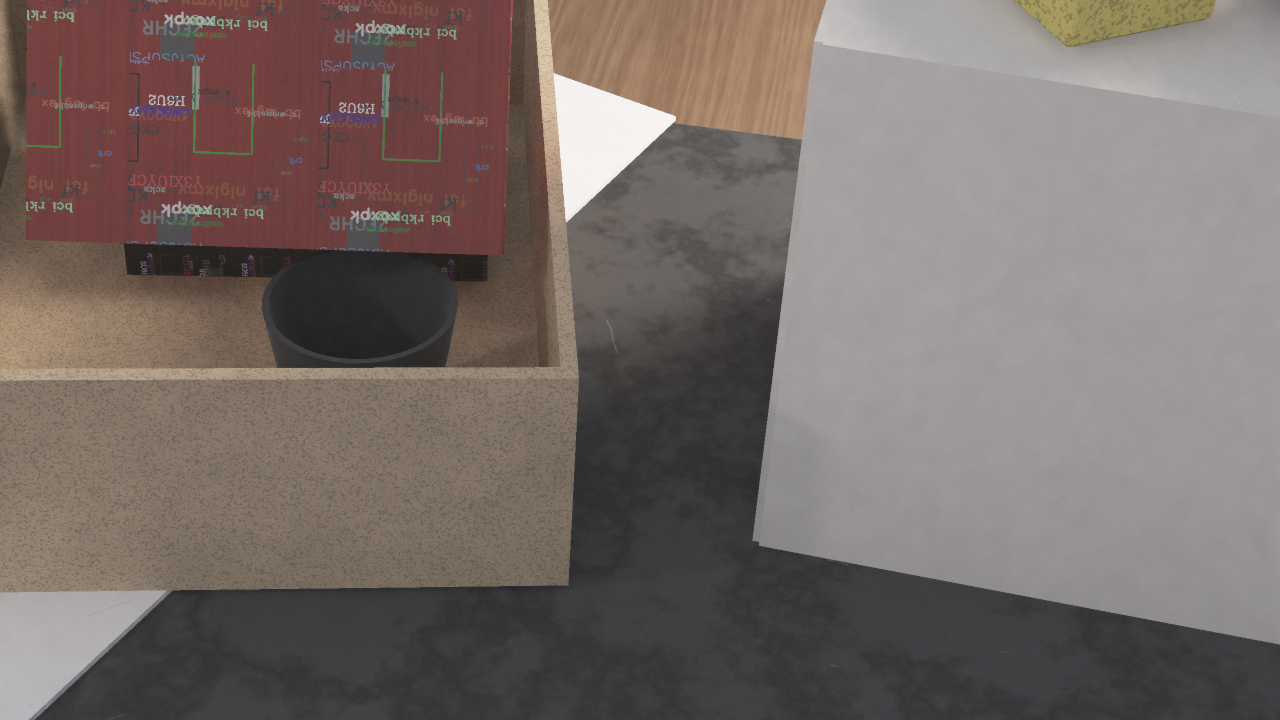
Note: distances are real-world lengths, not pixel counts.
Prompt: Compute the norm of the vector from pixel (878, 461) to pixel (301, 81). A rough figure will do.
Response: 31 centimetres.

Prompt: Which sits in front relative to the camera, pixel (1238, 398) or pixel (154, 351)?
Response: Pixel (1238, 398).

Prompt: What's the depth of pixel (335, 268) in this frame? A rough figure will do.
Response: 101 centimetres.

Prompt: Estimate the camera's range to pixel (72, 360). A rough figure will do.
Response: 107 centimetres.

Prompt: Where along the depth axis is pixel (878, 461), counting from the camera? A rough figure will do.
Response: 96 centimetres.

